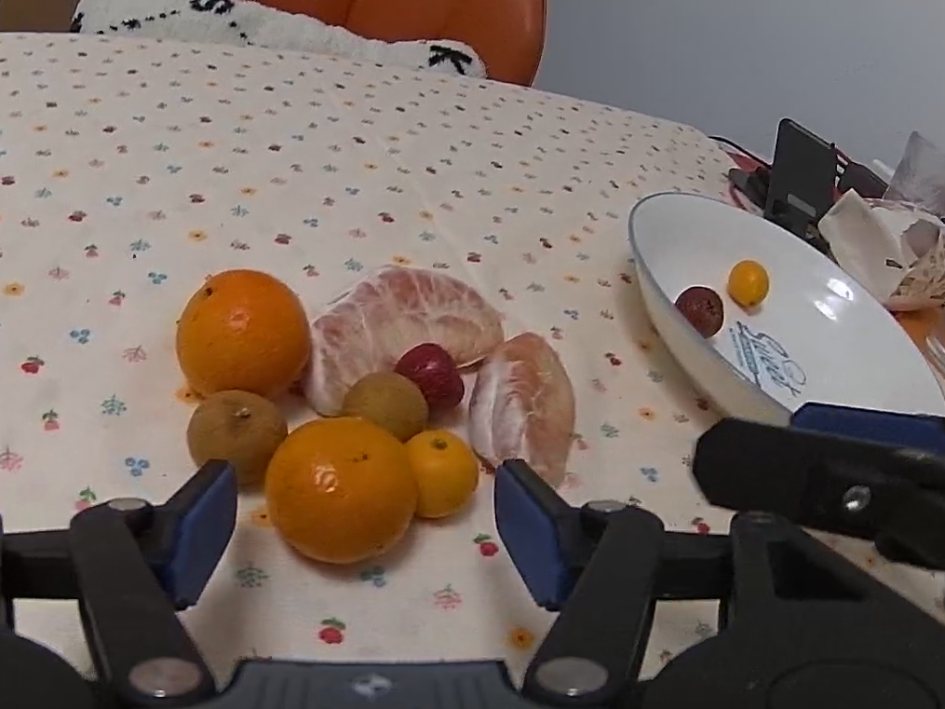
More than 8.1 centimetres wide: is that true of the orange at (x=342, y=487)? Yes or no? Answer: no
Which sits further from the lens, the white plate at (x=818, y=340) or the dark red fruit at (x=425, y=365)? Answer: the white plate
